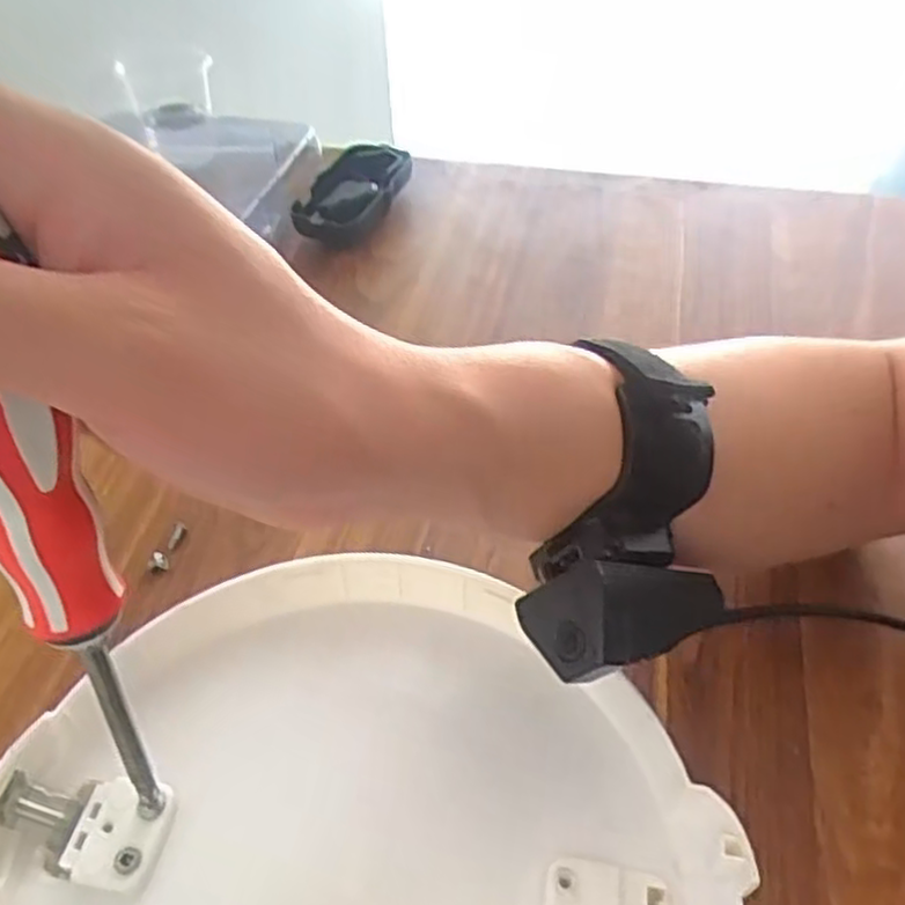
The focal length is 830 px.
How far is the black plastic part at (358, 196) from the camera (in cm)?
58.8
